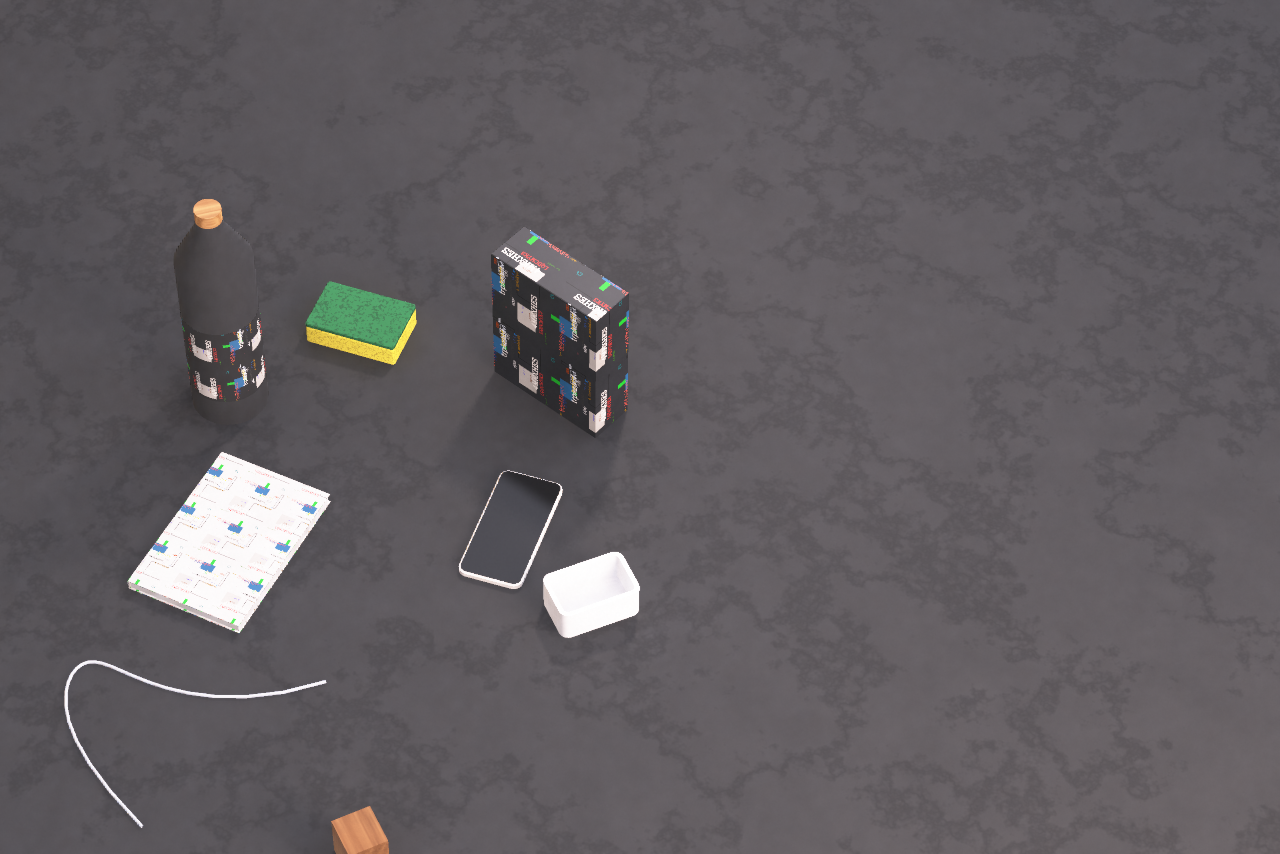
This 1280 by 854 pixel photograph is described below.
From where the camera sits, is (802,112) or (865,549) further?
(802,112)

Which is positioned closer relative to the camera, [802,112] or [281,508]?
[281,508]

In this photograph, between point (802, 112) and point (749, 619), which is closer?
point (749, 619)

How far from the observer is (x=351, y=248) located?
13.111 ft

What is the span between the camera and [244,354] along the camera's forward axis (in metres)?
3.738

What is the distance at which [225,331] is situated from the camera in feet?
12.127

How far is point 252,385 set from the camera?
378.5cm

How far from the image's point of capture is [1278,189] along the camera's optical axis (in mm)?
4080

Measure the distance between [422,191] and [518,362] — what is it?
34.0cm

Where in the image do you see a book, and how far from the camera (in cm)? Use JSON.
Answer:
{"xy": [229, 542], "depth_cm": 369.1}

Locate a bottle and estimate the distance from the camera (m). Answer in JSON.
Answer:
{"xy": [221, 319], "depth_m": 3.680}

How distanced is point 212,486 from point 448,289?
0.403 m

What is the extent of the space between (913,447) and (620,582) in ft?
1.274

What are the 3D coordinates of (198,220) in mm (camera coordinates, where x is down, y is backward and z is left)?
(-223, -3604, 476)

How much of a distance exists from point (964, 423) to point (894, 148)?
445 millimetres

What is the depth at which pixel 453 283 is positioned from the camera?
3.962 m

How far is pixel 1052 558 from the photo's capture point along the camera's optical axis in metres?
3.710

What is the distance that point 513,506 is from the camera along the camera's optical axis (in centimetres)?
373.6

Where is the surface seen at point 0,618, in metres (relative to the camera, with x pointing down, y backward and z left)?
(0.209, -3.637, 0.696)
